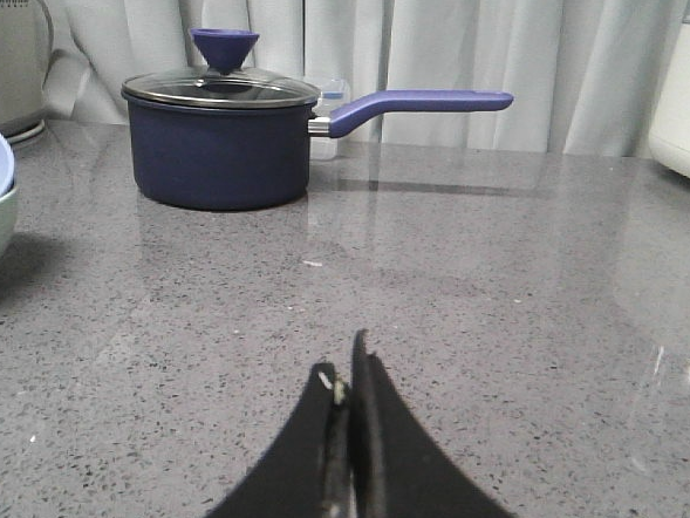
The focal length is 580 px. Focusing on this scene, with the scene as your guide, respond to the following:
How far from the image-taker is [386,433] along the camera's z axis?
0.085 metres

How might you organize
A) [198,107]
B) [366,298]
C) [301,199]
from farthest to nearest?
1. [301,199]
2. [198,107]
3. [366,298]

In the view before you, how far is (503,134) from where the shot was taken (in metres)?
0.738

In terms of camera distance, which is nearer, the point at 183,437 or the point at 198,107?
the point at 183,437

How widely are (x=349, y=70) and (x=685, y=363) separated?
1.774 ft

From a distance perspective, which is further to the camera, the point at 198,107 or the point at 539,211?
the point at 539,211

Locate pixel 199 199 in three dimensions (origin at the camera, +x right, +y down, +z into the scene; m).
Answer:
(-0.118, -0.048, 0.466)

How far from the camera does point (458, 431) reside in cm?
24.8

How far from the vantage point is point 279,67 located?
720mm

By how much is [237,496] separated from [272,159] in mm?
417

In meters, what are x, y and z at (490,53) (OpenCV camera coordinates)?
(0.176, -0.250, 0.702)

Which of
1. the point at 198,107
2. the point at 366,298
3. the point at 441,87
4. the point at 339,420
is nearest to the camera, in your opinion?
the point at 339,420

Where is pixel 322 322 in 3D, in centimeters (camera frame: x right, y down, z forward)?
(-1.2, 3.6, 32.1)

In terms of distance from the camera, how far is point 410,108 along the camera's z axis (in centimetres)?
49.9

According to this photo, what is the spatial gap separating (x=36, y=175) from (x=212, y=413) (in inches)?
15.54

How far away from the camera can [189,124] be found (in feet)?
1.443

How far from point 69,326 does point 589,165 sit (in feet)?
1.986

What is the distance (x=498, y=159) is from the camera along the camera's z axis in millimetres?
701

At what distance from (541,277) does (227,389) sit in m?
0.234

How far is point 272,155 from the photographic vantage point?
0.469 m

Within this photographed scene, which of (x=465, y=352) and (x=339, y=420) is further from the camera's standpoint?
(x=465, y=352)

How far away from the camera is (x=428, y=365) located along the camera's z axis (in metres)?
0.291

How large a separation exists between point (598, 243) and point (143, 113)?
374 mm
